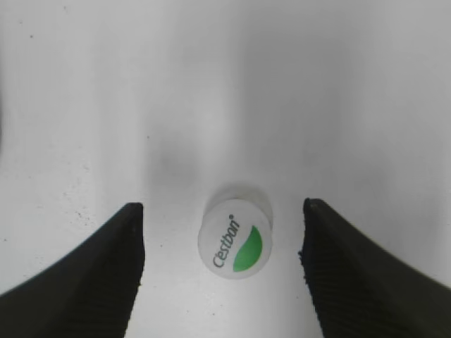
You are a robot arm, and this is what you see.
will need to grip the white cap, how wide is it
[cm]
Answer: 2.9 centimeters.
